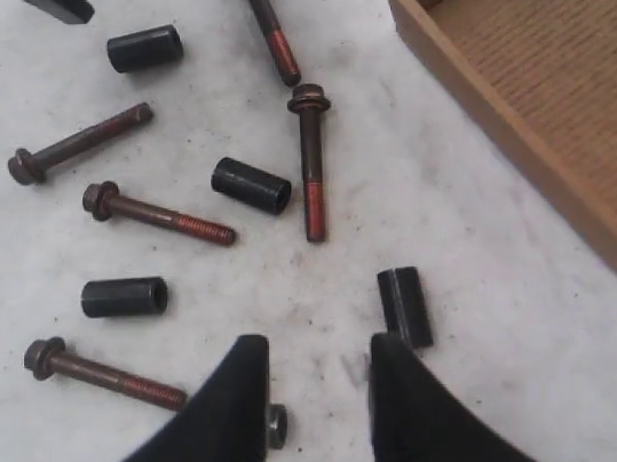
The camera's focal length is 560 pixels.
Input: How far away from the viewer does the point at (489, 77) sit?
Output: 25.4 centimeters from the camera.
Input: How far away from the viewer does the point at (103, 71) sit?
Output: 29.6 centimeters from the camera.
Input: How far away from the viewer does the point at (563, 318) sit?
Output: 22.8 centimeters from the camera.
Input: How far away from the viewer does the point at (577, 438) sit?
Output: 21.8 centimeters from the camera.
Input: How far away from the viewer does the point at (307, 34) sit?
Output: 27.9 centimeters from the camera.
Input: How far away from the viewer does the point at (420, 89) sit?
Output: 26.1 centimeters from the camera.
